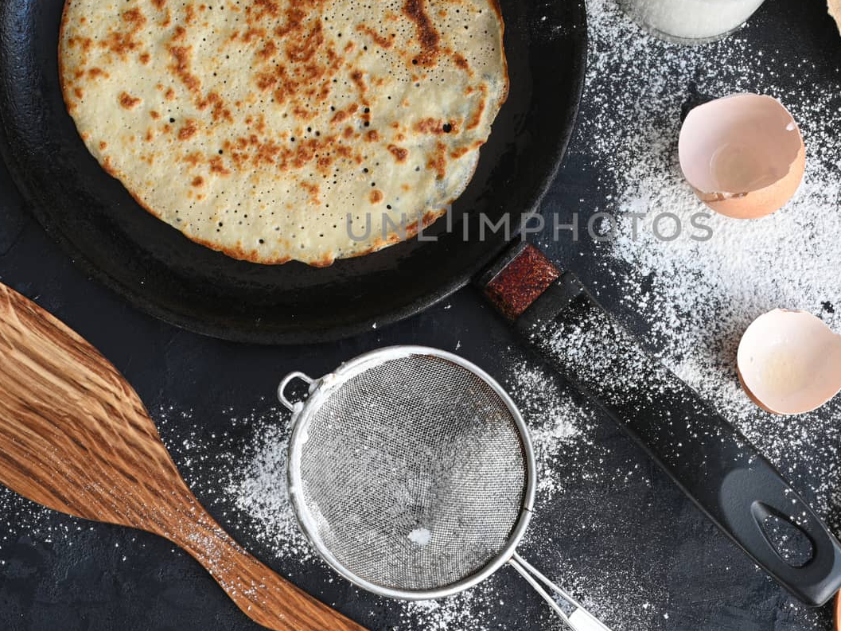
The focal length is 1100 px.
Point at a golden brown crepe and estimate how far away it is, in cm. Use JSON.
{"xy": [284, 51], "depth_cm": 41.5}
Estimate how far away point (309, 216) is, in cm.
40.8
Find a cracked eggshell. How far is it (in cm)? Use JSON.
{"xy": [742, 154], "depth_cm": 42.4}
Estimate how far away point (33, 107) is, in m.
0.414
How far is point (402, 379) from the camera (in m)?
0.411
